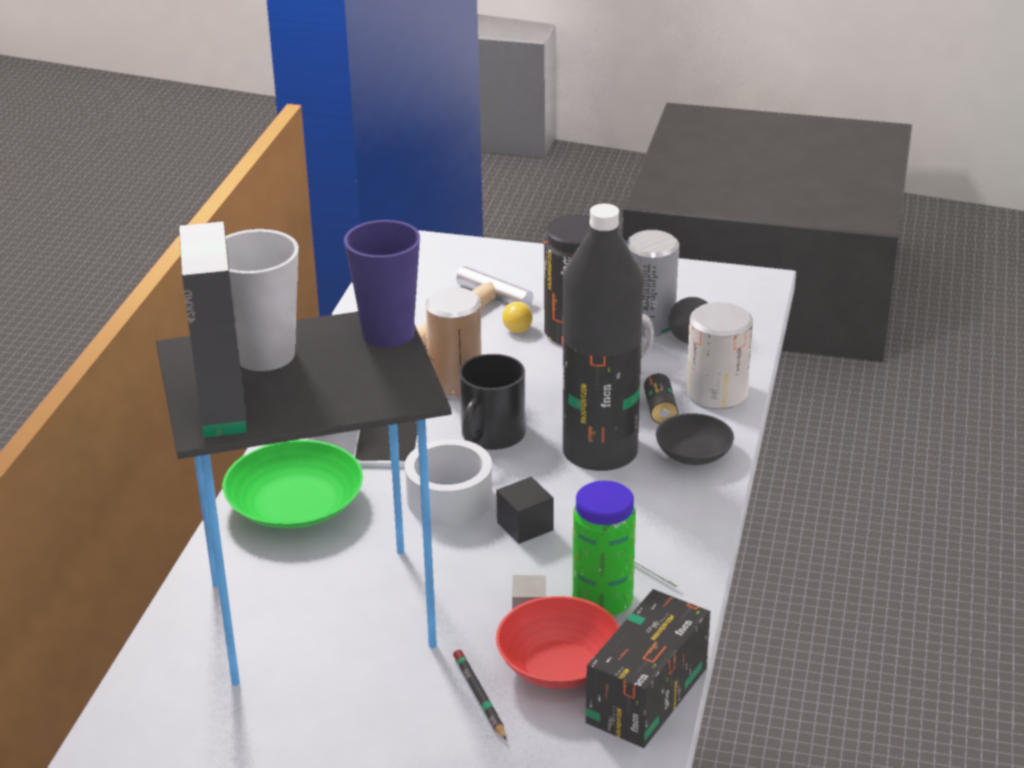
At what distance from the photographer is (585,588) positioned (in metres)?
1.776

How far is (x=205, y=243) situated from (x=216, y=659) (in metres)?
0.464

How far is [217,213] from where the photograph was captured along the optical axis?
218.5cm

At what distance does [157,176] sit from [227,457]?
2472mm

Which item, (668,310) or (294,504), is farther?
(668,310)

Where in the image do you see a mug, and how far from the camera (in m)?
(492, 401), 2.005 m

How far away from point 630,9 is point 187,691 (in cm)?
313.4

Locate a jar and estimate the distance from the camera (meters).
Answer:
[604, 545], 1.737 meters

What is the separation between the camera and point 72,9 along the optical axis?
16.902ft

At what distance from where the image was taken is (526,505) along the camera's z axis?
6.167ft

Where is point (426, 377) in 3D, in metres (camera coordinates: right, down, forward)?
(-0.079, -0.006, 1.633)

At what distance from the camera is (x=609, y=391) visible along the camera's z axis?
1946mm

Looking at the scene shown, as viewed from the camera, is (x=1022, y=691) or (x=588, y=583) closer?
(x=588, y=583)

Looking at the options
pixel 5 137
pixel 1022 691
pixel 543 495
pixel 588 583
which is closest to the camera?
pixel 588 583

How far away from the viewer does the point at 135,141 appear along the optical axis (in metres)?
4.820

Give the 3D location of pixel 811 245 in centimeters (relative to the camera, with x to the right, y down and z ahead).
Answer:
(63.5, -29.4, 372.9)

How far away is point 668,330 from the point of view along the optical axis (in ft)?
7.365

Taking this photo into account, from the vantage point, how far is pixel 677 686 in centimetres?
167.0

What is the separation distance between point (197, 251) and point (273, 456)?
540 mm
